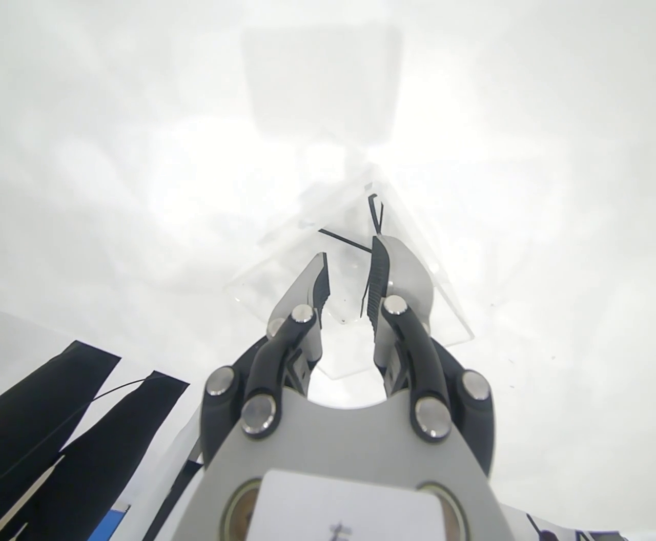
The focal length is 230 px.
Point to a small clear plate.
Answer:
(439, 302)

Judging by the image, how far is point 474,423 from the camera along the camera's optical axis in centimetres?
6.3

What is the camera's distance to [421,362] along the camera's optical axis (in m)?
0.070

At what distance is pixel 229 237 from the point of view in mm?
148

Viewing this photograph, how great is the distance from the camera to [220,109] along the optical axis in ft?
0.357

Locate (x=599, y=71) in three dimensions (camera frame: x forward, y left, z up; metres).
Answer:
(0.085, -0.094, 0.068)

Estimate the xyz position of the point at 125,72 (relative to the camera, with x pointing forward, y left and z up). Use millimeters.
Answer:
(106, 103, 84)

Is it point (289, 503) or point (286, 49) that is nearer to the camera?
point (289, 503)

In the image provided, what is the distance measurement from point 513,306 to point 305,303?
0.445 ft

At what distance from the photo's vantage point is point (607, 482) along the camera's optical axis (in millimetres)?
254

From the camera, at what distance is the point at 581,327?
0.148m

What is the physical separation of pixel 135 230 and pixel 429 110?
0.193 meters

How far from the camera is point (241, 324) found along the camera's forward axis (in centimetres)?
19.3

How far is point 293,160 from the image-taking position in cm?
11.6

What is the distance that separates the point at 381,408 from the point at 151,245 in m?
0.182

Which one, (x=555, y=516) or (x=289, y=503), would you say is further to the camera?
(x=555, y=516)

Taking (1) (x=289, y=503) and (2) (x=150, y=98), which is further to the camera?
(2) (x=150, y=98)

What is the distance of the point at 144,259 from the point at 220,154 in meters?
0.111

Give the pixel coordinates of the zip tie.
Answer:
(373, 214)
